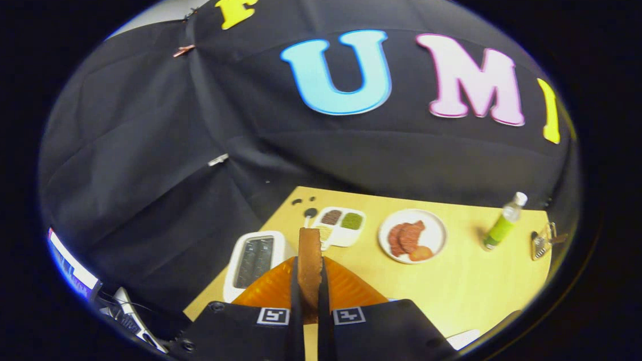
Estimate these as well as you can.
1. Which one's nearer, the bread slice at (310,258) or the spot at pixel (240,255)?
The bread slice at (310,258).
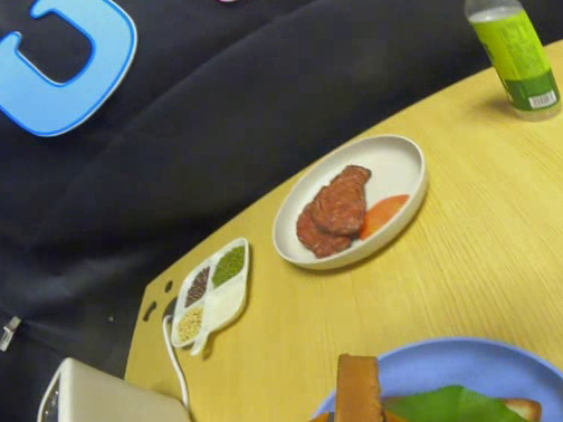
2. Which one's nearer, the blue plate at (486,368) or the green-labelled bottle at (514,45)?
The blue plate.
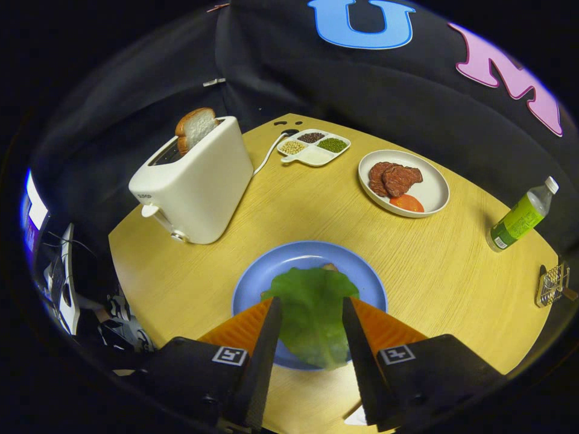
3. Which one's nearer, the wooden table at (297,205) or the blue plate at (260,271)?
The blue plate.
